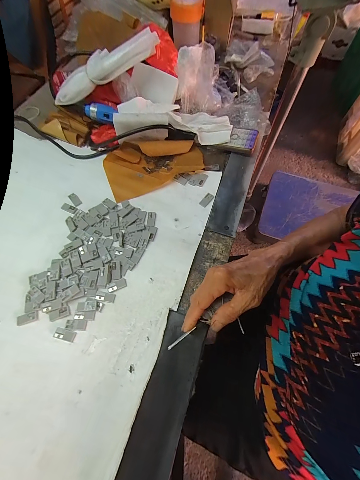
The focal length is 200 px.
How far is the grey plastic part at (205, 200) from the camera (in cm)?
36.8
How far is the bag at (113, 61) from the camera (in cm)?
41.4
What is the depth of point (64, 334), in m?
0.279
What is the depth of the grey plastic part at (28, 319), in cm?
29.2
